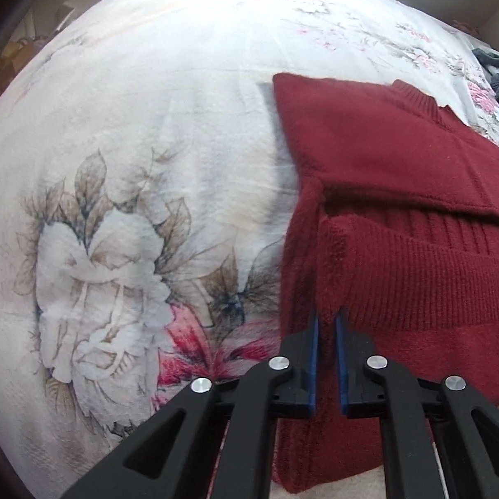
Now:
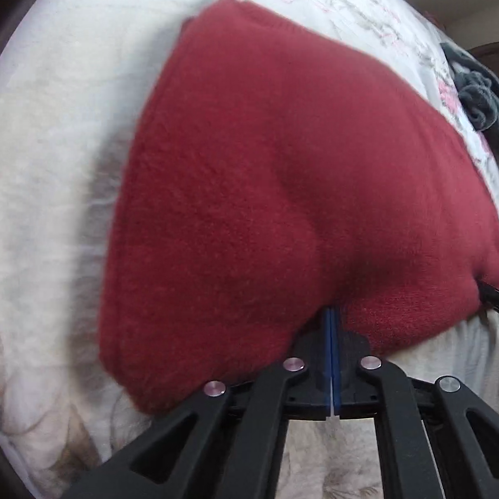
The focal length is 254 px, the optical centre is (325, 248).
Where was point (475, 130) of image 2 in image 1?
out of view
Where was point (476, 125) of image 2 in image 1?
out of view
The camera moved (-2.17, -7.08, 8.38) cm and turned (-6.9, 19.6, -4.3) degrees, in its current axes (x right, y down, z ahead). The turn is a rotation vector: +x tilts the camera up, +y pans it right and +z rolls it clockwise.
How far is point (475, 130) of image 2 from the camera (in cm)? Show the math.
Same point in image 1: out of view, so can't triangulate
Depth by eye ≈ 53.6 cm
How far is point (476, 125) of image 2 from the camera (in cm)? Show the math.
Same point in image 1: out of view, so can't triangulate
Depth by eye ≈ 53.9 cm
